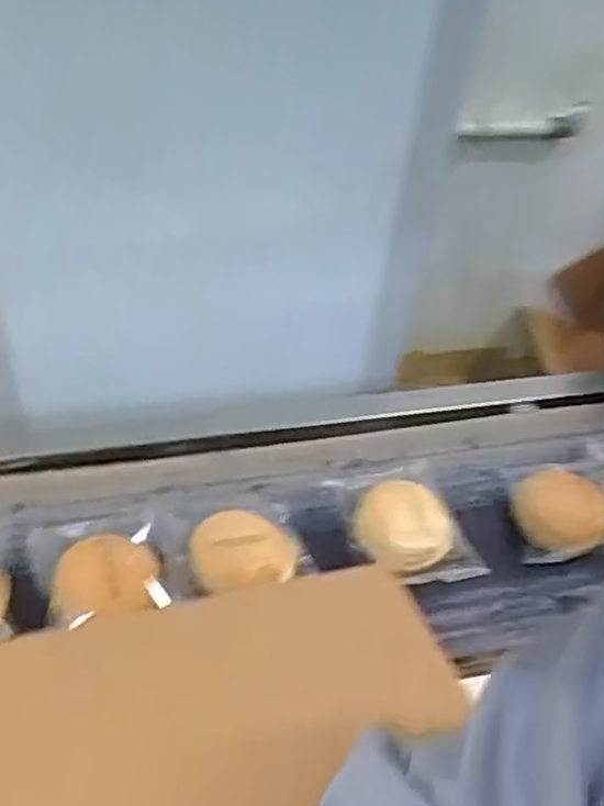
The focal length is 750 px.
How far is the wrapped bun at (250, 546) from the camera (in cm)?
75.4
